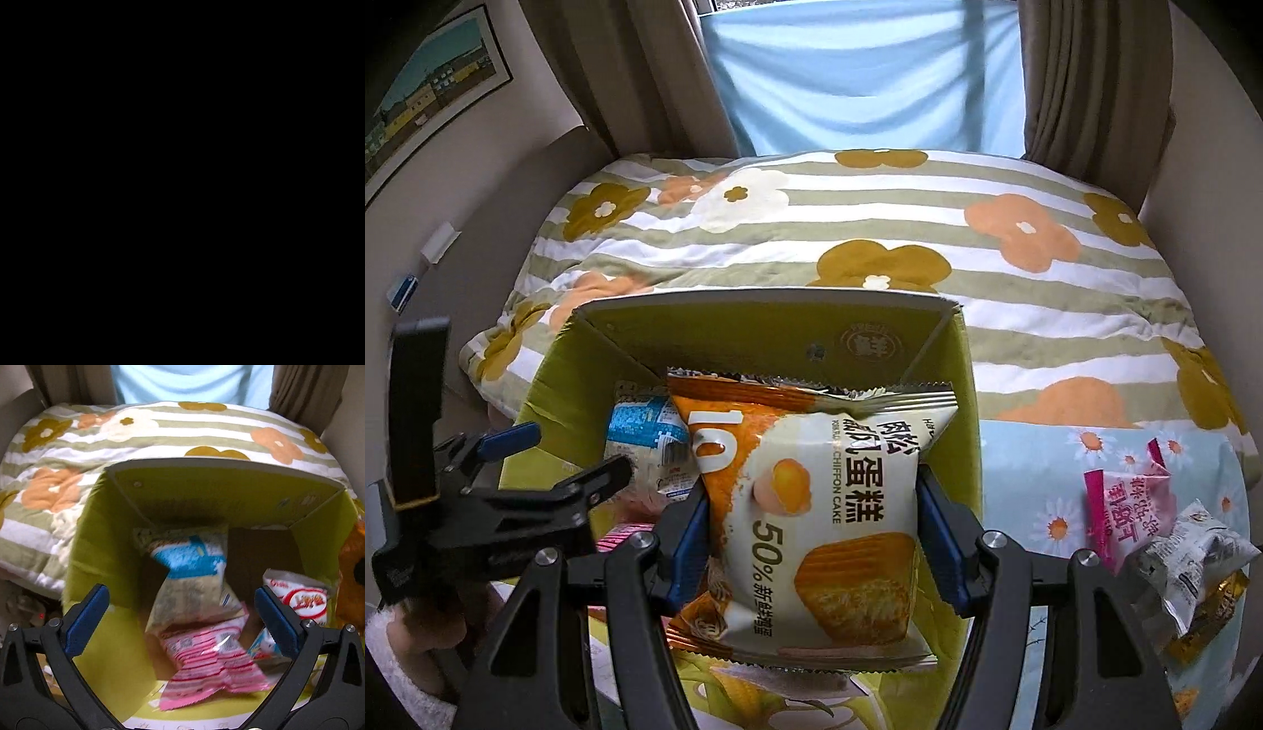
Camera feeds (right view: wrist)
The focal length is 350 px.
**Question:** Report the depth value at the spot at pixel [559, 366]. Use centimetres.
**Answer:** 23.5 cm

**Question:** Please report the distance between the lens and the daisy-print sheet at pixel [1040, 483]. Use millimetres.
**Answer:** 234 mm

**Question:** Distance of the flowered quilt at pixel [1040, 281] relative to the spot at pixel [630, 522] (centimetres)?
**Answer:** 74.5 cm

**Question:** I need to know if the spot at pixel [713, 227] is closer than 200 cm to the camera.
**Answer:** yes

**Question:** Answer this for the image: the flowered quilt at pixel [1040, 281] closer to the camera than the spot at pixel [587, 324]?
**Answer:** no

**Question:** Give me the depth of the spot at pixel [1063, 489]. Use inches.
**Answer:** 8.9 in

